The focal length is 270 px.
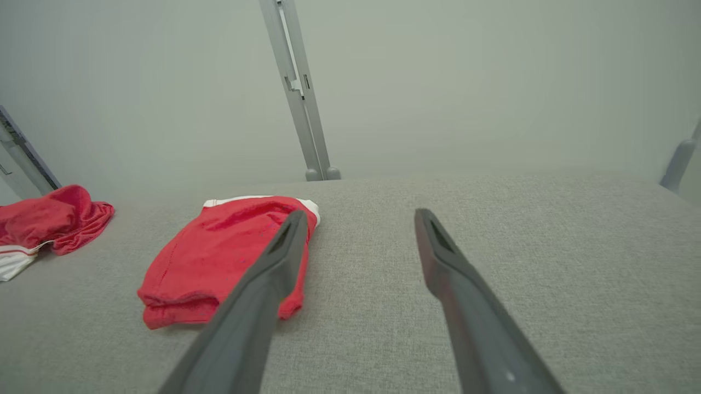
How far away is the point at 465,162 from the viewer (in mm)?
759

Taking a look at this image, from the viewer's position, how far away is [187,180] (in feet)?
3.055

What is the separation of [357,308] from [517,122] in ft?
2.208

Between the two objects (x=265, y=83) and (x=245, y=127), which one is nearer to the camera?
(x=265, y=83)

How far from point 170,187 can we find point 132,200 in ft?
1.492

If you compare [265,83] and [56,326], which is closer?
[56,326]

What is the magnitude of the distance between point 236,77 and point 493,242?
0.730 m

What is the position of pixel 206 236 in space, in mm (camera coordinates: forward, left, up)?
(289, 153, -43)

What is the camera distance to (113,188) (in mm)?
996

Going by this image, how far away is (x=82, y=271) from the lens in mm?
355

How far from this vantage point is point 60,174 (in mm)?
995

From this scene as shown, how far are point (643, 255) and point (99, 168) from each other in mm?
1393

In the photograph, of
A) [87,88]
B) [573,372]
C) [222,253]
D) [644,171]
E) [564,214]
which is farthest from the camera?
[87,88]

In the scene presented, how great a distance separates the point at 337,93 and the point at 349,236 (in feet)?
1.623

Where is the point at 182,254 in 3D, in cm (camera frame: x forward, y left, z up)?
(26.8, 16.6, -5.8)

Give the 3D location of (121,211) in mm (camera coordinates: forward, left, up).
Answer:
(505, 434, -29)

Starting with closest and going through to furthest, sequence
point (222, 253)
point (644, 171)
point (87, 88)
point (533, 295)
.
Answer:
point (533, 295)
point (222, 253)
point (644, 171)
point (87, 88)

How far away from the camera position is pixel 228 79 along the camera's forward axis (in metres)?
0.726

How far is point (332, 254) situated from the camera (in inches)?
11.94

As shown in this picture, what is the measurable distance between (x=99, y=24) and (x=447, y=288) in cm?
104.6

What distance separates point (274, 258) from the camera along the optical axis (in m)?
0.084

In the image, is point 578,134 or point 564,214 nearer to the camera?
point 564,214

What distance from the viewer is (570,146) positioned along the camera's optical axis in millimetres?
691
